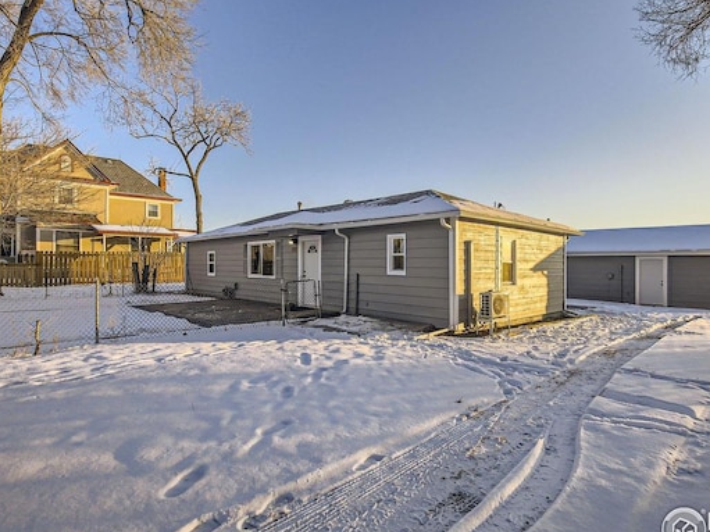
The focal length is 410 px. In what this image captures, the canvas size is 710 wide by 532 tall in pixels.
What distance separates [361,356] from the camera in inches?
250

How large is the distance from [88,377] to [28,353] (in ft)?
8.14

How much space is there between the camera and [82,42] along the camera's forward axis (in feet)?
46.6

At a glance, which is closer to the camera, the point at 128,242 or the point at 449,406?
the point at 449,406

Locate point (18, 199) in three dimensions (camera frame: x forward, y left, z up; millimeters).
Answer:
(20316, 15256, 2995)

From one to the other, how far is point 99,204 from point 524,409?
31.2m

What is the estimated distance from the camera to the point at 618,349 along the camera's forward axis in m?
7.02

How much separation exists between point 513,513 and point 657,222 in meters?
24.4

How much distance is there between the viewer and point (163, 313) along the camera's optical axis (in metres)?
11.8

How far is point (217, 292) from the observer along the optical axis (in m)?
16.6

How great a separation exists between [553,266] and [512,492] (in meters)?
11.3

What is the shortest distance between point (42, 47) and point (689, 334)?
20757mm

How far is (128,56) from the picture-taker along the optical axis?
45.9ft

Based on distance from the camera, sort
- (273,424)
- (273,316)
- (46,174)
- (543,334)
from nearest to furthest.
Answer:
(273,424)
(543,334)
(273,316)
(46,174)

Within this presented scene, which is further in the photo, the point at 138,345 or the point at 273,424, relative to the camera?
the point at 138,345

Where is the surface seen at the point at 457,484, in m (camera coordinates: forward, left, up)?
(2.73, -0.71, -1.50)

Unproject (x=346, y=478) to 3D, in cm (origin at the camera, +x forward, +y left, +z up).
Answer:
(286, 5, -150)

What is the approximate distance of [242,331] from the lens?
8.85m

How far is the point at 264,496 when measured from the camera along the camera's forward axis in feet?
8.64

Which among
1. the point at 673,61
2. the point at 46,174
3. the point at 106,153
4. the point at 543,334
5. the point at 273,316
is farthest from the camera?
the point at 106,153

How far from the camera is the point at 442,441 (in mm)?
3439

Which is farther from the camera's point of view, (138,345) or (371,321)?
(371,321)

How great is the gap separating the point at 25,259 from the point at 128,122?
43.4ft
